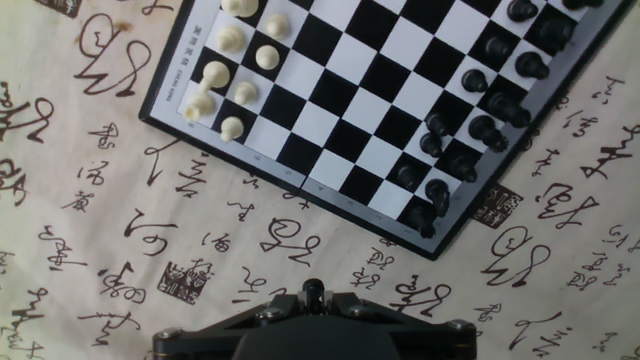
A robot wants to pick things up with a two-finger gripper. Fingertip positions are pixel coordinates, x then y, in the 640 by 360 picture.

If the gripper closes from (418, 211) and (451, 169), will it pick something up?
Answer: No

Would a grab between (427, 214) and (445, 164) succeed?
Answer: No

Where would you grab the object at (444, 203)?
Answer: [[415, 179], [455, 201]]

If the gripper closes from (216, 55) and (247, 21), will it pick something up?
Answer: Yes

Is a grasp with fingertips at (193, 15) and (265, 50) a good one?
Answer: Yes

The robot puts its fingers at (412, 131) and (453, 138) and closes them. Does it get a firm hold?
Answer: Yes

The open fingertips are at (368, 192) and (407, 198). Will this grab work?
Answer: No

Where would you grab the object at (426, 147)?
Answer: [[417, 165], [449, 101]]

